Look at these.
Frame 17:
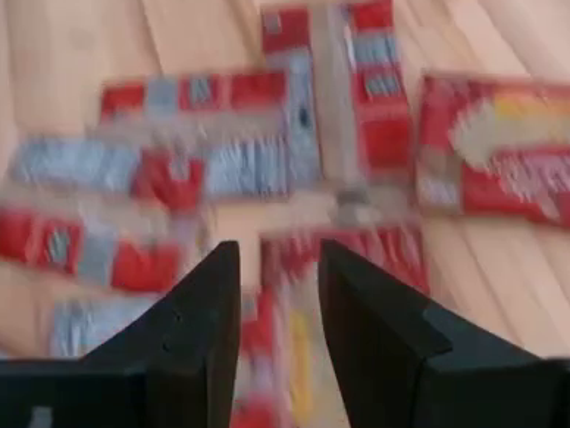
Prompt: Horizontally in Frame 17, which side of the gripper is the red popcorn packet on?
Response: right

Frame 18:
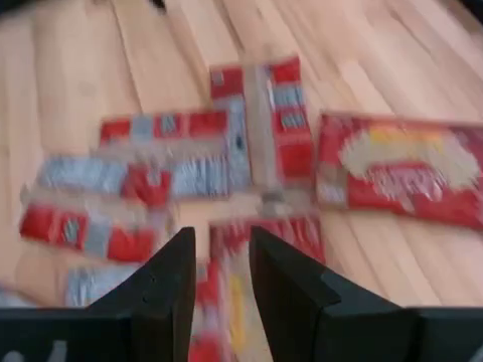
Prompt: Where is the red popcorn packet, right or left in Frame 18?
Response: right

